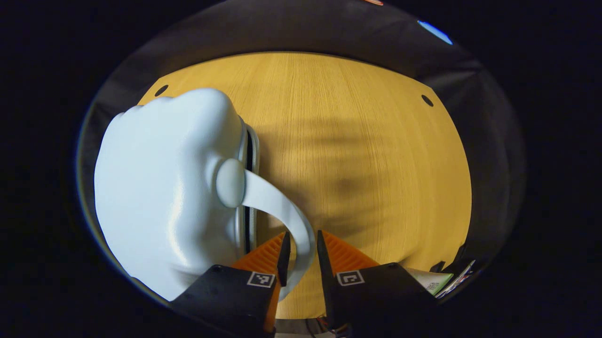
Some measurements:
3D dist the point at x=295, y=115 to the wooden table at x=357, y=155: 11.2 centimetres
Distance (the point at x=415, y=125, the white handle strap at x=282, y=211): 32.0 centimetres
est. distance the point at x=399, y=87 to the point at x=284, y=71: 27.8 centimetres
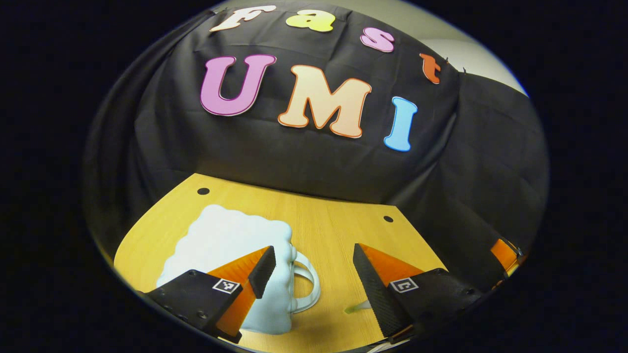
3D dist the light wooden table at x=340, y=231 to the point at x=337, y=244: 6.4 centimetres
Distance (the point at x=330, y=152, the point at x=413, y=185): 45.1 centimetres
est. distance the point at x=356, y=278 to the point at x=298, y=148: 49.9 centimetres
